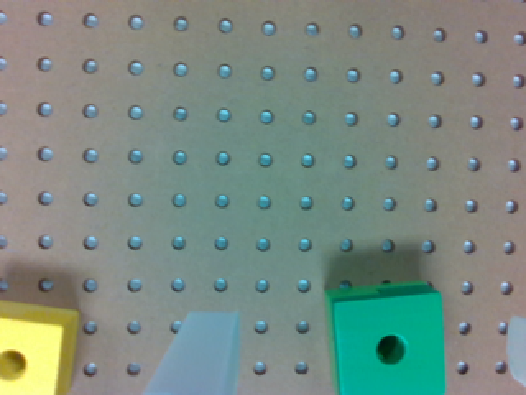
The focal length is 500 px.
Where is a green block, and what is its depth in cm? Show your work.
Position in the image: (387, 326)
Opposite edges: (331, 345), (442, 337)
Size in the image = sqrt((442 - 331)^2 + (345 - 337)^2) = 111 px
Physical size: about 6.2 cm
Depth = focal length * physical size / size in the image = 500 * 6.2 / 111 = 27.9 cm
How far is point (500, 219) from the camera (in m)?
0.312
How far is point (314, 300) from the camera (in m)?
0.308
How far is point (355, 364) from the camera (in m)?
0.280
